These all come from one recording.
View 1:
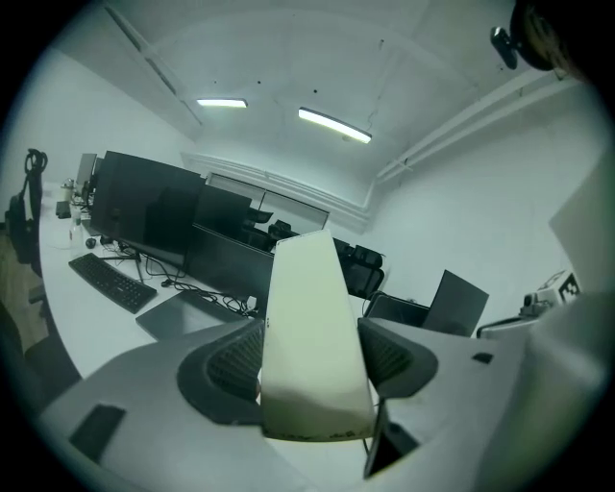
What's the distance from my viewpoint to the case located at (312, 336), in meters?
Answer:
0.08 metres
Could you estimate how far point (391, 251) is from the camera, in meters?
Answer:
2.33 metres
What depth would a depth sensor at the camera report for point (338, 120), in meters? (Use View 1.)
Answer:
1.76 metres
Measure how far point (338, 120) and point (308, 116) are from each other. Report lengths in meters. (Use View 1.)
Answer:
0.48 metres
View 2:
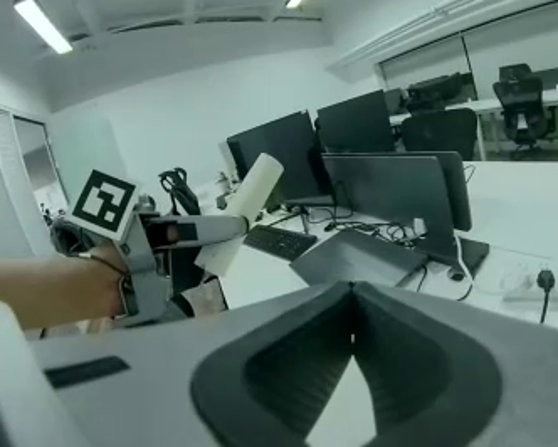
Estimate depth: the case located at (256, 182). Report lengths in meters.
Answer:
0.33 metres
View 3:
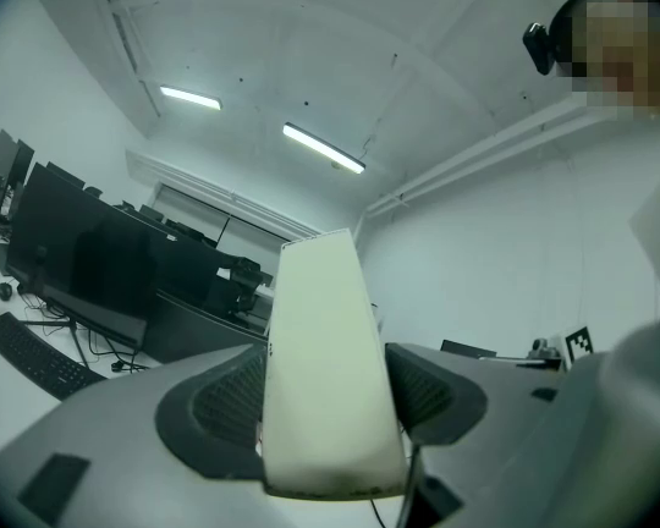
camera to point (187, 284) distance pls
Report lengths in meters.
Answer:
0.67 metres
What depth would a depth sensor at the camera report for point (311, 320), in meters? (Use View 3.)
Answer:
0.10 metres
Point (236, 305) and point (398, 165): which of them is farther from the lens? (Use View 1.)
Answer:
Point (398, 165)
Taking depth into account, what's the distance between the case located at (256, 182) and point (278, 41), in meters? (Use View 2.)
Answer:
5.25 metres
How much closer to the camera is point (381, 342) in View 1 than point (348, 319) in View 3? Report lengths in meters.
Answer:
0.03 metres
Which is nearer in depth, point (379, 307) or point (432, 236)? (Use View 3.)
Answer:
Point (432, 236)
